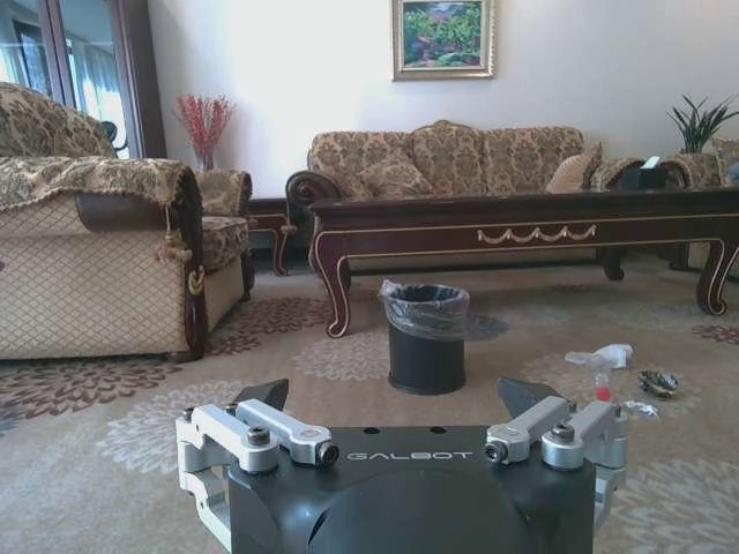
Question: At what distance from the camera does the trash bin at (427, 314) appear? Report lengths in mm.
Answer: About 1194 mm

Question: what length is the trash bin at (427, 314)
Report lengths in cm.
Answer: About 33.1 cm

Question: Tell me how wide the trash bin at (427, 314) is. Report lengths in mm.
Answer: About 203 mm

